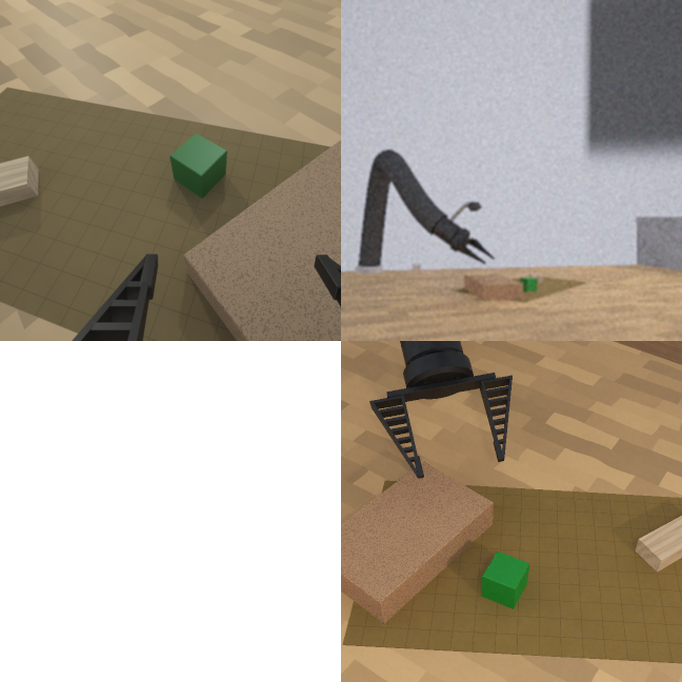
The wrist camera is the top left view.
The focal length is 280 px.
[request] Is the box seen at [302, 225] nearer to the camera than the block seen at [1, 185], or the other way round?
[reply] The box.
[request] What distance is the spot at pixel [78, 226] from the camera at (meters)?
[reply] 0.250 m.
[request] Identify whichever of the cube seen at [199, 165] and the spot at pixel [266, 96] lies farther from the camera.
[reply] The spot at pixel [266, 96].
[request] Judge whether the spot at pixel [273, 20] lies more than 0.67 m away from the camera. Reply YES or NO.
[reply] NO.
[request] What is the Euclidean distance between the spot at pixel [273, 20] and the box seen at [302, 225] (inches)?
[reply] 15.2 in.
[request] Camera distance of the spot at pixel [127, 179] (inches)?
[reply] 10.8 in.
